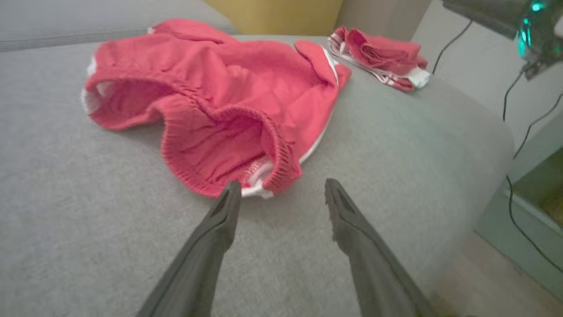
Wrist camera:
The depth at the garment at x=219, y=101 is 16.0 cm.
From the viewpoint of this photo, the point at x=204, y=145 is 15.3 cm away.
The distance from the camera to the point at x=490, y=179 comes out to 27.7 cm.
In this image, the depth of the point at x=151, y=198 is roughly 13.9 cm.
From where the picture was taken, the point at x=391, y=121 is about 27.4 cm away.
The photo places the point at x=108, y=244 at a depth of 11.7 cm.
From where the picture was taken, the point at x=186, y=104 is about 13.8 cm away.
